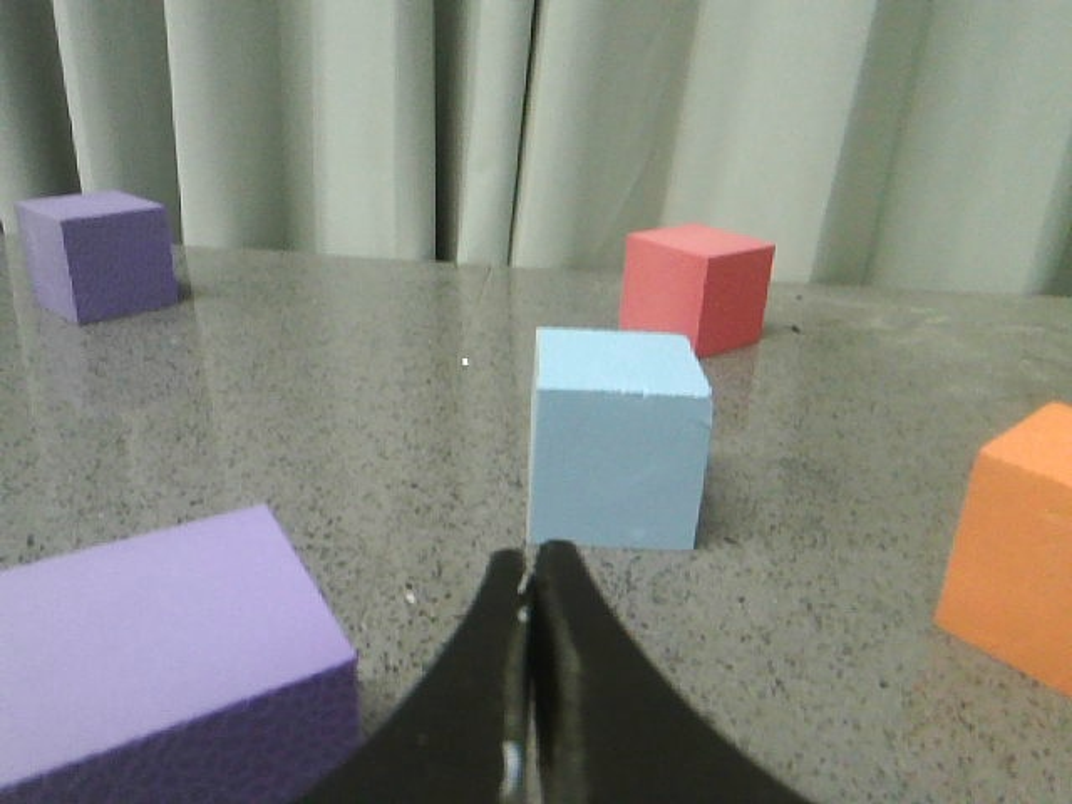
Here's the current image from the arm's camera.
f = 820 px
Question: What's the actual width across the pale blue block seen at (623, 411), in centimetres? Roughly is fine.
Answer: approximately 6 cm

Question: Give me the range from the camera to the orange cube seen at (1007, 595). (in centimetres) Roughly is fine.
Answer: approximately 24 cm

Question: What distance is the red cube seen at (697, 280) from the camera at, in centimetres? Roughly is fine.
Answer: approximately 45 cm

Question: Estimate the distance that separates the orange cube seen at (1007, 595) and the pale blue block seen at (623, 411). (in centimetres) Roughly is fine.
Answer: approximately 12 cm

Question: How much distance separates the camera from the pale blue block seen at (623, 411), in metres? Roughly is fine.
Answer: approximately 0.27 m

